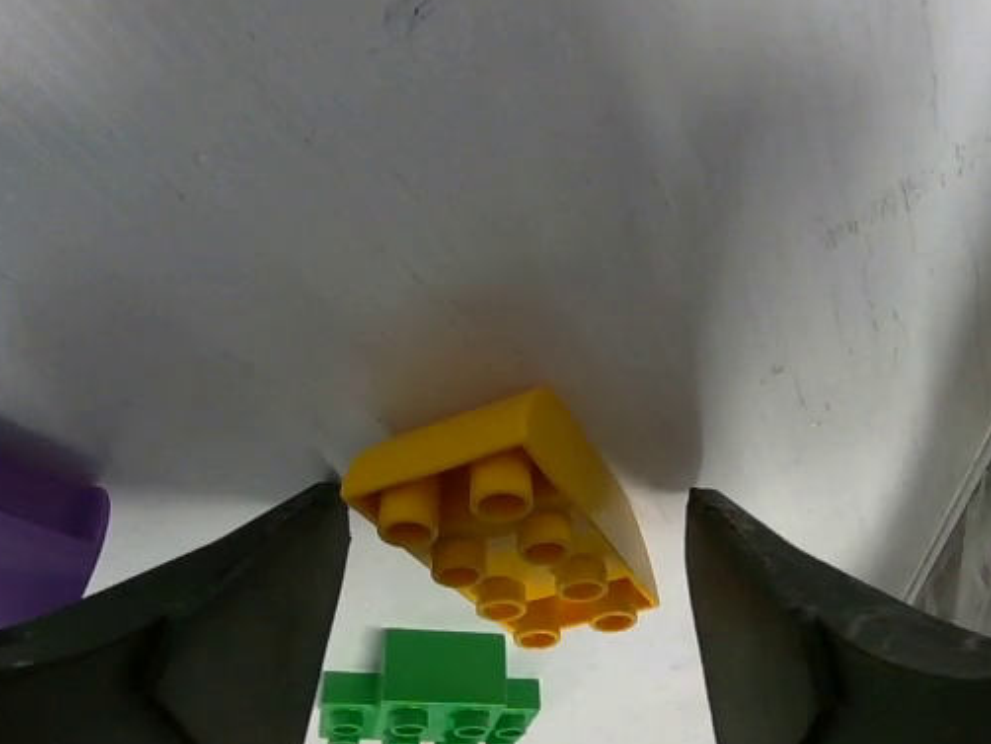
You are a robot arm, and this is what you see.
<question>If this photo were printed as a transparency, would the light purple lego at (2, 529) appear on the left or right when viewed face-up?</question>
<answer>left</answer>
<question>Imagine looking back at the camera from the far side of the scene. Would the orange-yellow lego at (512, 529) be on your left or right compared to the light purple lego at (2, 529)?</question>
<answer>left</answer>
